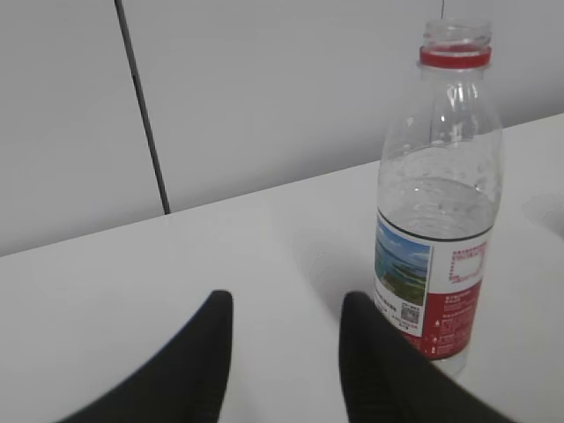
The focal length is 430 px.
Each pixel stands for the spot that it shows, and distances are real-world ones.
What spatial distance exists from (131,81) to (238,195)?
6.58 inches

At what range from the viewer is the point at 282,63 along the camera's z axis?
1.489 ft

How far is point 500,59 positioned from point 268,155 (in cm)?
34.5

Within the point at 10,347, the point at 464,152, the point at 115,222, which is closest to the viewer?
the point at 464,152

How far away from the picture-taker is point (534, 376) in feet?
0.861

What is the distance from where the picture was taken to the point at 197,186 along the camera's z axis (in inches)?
18.59

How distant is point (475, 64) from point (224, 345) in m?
0.166

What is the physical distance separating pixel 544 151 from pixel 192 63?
0.445m

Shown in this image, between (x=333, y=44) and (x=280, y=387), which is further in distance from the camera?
(x=333, y=44)

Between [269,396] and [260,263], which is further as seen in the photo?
[260,263]

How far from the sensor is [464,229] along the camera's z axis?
212 mm

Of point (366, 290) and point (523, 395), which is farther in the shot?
point (366, 290)

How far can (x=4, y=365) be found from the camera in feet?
0.876

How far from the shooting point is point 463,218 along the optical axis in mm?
210

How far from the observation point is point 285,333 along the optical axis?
0.292m

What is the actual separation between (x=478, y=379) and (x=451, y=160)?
0.142 meters

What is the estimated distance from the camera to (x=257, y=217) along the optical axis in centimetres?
42.1

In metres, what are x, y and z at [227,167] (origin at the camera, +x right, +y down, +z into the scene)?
(-0.063, -0.035, 0.480)

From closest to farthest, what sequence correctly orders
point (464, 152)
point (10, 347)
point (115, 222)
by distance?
point (464, 152) → point (10, 347) → point (115, 222)

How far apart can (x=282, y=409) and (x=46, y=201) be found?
0.308 meters

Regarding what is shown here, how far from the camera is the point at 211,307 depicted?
10.3cm

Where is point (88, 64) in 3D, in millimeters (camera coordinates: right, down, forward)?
(-170, -116, 378)

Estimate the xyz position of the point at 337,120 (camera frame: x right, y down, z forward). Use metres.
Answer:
(0.062, -0.094, 0.515)
